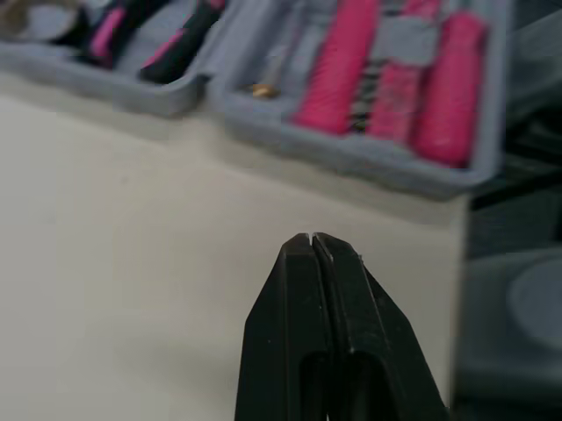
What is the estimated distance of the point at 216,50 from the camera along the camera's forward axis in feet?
0.518

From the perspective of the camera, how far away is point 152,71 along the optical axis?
0.152 meters

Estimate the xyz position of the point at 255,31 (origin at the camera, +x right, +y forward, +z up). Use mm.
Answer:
(-14, 158, 84)

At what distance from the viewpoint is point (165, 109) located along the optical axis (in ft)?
0.499

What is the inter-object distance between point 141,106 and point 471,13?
0.561 feet

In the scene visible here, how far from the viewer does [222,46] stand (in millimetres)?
159

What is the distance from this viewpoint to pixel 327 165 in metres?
0.149

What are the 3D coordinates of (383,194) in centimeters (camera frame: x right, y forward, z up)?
(4.2, 14.7, 0.8)

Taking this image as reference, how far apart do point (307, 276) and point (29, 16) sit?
0.614 feet

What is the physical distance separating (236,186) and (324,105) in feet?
0.168

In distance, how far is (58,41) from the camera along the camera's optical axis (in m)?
0.158

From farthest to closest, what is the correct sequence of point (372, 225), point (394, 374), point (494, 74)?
point (494, 74) > point (372, 225) > point (394, 374)

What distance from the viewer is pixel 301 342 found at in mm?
58

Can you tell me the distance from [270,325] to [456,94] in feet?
0.460

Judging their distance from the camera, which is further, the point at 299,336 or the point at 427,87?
the point at 427,87

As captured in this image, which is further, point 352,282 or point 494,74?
point 494,74

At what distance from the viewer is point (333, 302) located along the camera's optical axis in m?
0.066

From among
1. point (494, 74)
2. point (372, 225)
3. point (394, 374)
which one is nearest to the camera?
point (394, 374)

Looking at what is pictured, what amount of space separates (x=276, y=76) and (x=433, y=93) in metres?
0.070

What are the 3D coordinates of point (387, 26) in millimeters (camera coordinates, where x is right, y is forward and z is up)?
(52, 174, 95)

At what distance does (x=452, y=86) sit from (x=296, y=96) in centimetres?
7.1

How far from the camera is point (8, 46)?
0.153m

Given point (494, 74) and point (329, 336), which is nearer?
point (329, 336)
